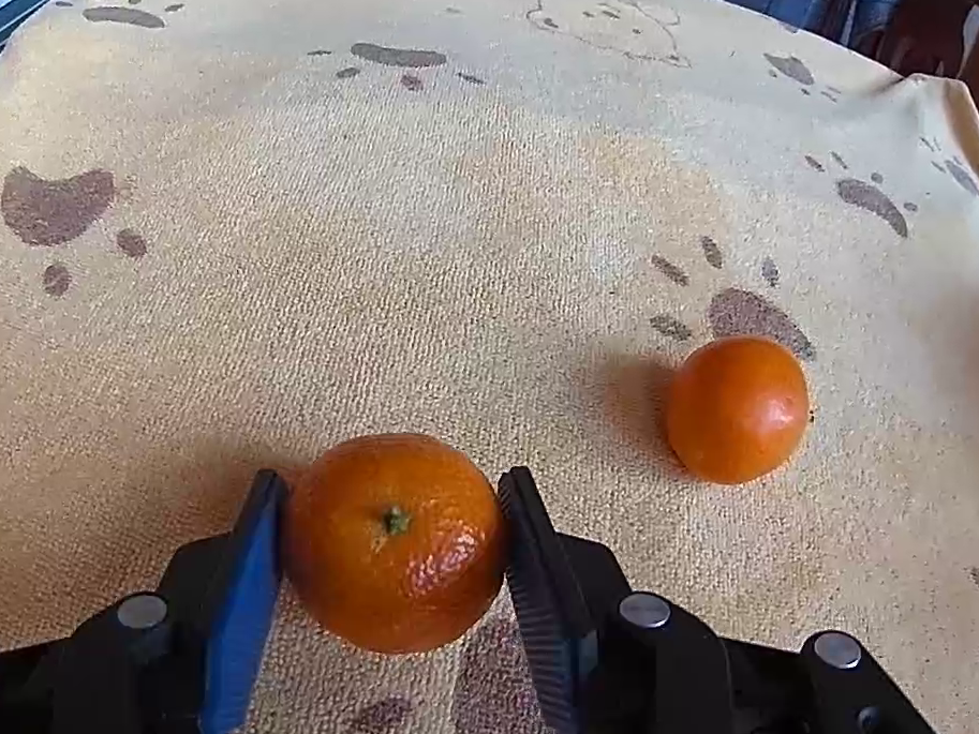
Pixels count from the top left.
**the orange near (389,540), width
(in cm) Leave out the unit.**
3.7

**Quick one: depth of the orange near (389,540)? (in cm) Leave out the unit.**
9.9

